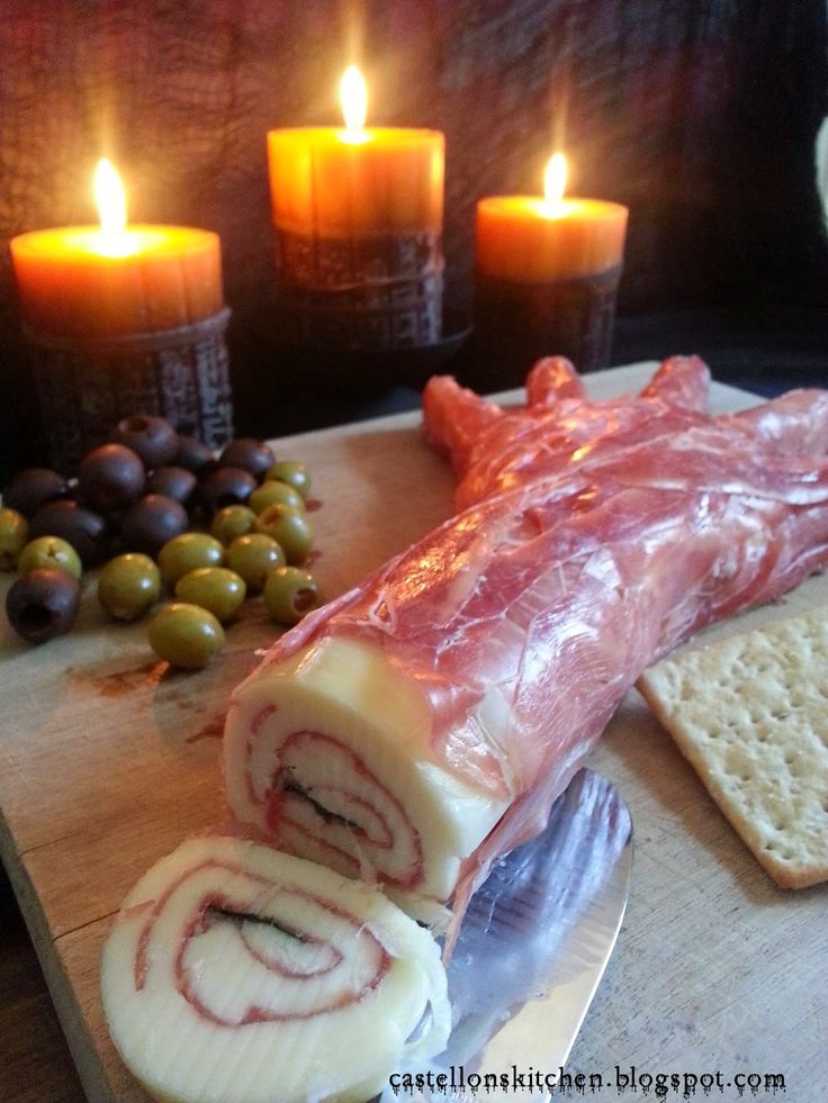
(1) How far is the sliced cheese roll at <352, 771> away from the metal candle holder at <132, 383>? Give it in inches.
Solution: I'd say 8.9 in.
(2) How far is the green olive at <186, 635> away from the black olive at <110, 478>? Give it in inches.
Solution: I'd say 2.9 in.
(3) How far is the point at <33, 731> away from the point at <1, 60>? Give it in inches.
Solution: I'd say 9.3 in.
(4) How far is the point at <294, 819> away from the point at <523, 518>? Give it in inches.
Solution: I'd say 4.1 in.
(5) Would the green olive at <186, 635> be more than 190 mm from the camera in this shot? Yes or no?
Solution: Yes.
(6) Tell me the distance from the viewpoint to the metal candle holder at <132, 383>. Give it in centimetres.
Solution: Roughly 50.8 cm from the viewpoint.
